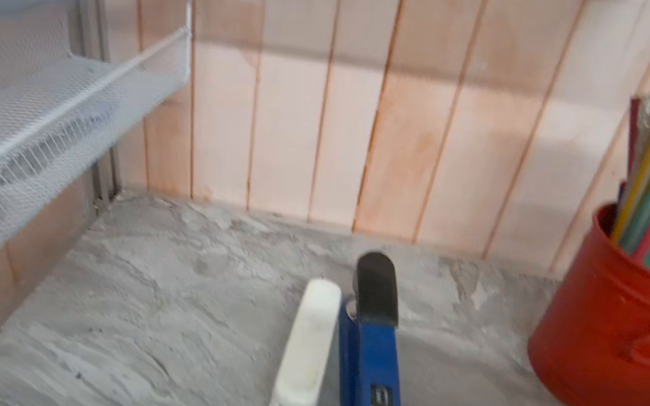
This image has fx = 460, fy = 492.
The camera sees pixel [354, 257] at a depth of 43cm.
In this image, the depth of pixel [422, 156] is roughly 45cm.
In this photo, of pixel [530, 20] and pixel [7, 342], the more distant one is pixel [530, 20].
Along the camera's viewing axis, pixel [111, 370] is 29cm out.
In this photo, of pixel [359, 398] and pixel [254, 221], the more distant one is pixel [254, 221].
